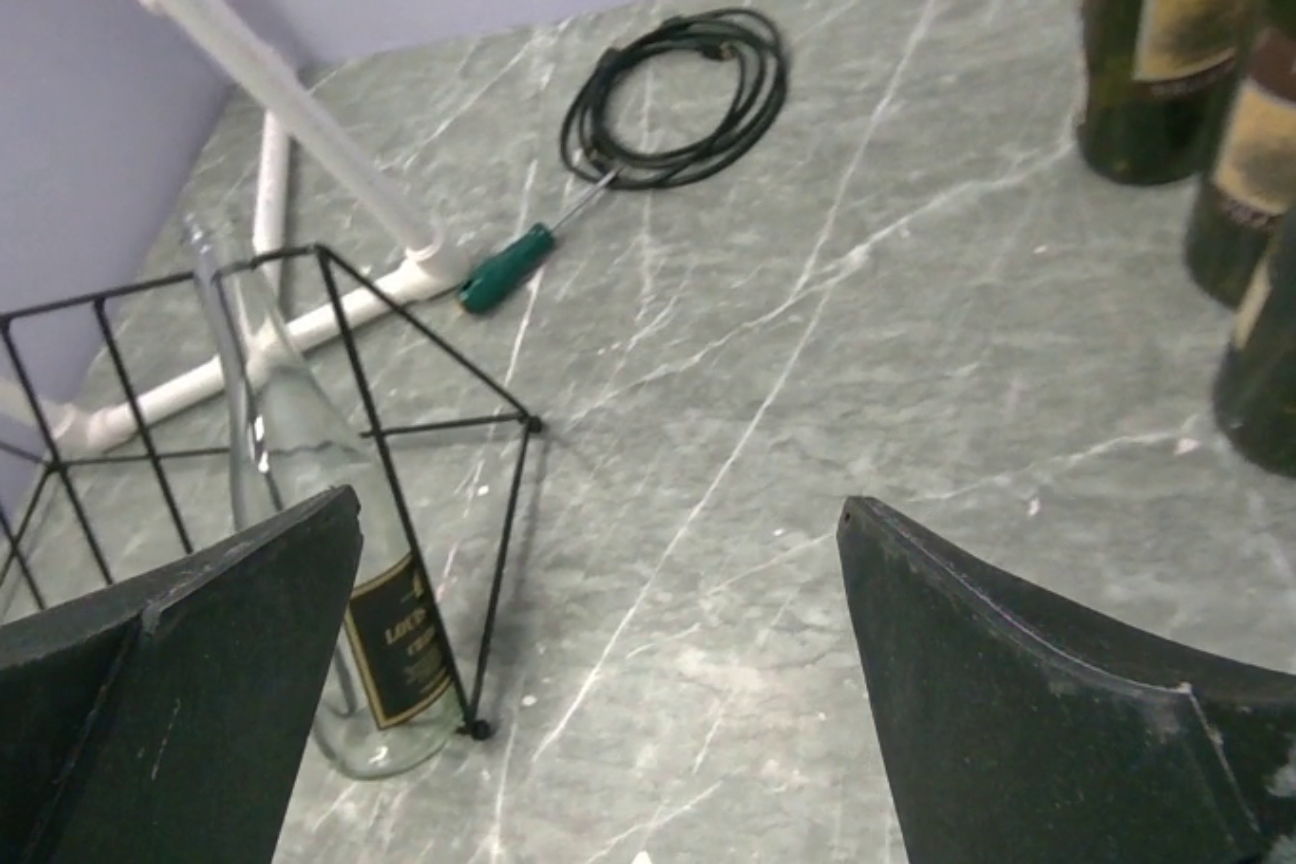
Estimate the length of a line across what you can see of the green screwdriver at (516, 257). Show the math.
True size: about 14.8 cm
Opposite edges: (463, 308), (602, 175)
Apparent size = sqrt((602 - 463)^2 + (308 - 175)^2) = 192 px
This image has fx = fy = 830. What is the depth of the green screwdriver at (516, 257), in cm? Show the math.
Depth = focal length * true size / apparent size = 830 * 14.8 / 192 = 64.0 cm
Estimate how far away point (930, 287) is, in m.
0.482
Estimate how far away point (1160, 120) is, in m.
0.410
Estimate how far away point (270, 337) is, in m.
0.411
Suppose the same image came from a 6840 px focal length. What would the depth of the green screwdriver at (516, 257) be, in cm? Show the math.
Depth = focal length * true size / apparent size = 6840 * 14.8 / 192 = 527.2 cm
